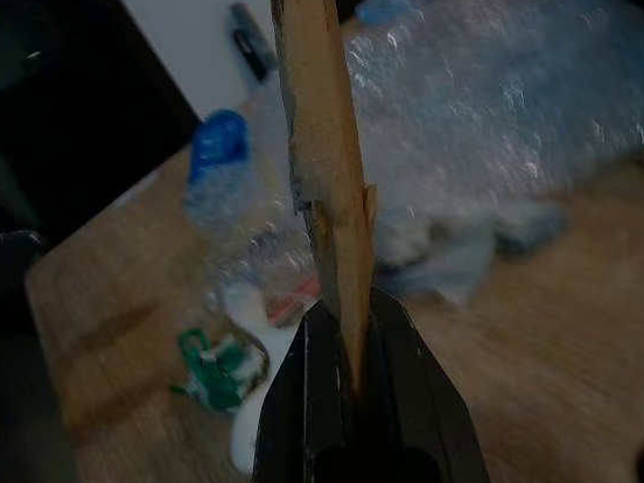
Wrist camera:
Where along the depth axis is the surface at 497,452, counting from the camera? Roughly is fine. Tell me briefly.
Roughly 6 inches from the viewpoint.
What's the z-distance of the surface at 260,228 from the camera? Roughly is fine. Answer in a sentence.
It's about 11 inches away.
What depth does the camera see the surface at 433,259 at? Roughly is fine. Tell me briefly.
About 8 inches from the camera.
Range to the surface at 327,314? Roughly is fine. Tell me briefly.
Depth: 4 inches.
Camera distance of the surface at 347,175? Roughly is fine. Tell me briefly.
Approximately 4 inches.
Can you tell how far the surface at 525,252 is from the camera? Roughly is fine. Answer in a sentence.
I'd say 8 inches.
